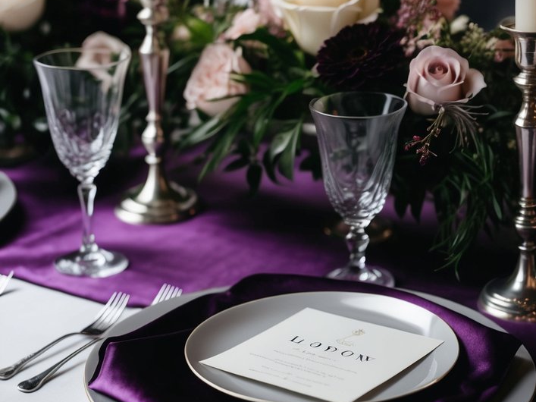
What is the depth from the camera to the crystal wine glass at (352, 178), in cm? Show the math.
Edge pixels: (359, 92), (346, 280)
Actual size across the view ≈ 18.1 cm
Size in pixels = √((359 - 346)² + (280 - 92)²) = 188 px
Focal length ≈ 1020 px
Depth = focal length · actual size / size in pixels = 1020 · 18.1 / 188 = 98.2 cm
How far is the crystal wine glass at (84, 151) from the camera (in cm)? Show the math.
Edge pixels: (95, 33), (95, 277)
Actual size across the view ≈ 26.3 cm
Size in pixels = 277 - 33 = 244 px
Depth = focal length · actual size / size in pixels = 1020 · 26.3 / 244 = 109.9 cm
